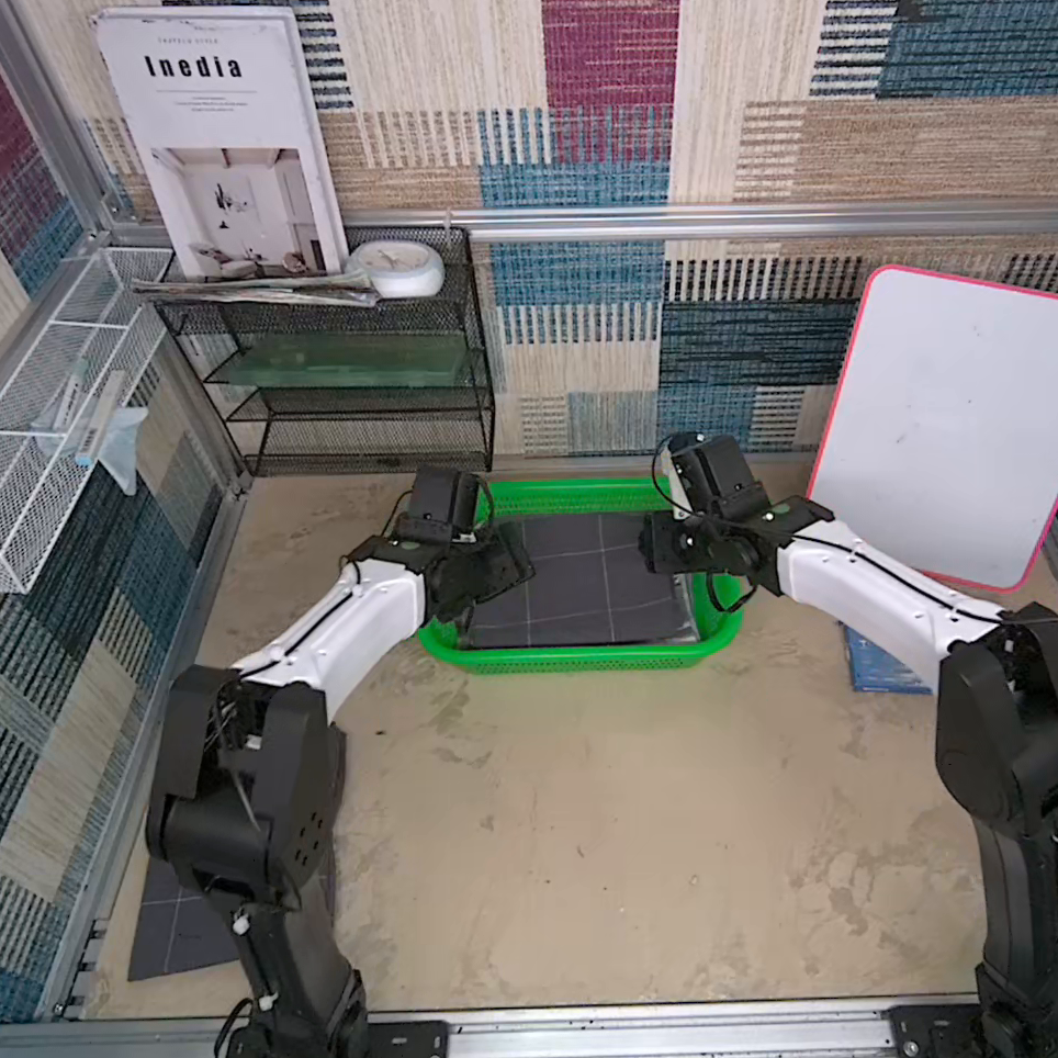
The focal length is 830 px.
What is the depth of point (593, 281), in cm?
104.4
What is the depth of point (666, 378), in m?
1.158
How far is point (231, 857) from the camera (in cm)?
49.2
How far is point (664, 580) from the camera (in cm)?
102.9
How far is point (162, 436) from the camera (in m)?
1.091
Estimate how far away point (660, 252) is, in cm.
101.5
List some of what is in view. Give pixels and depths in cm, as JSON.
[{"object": "Inedia magazine", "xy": [249, 193], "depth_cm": 84.6}, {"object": "white round bowl", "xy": [396, 269], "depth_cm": 90.8}, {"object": "black wire shelf", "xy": [397, 385], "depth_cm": 94.8}]
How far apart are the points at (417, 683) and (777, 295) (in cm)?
66.4
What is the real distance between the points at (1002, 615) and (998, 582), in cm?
49.9
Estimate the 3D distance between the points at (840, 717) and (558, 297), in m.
0.619
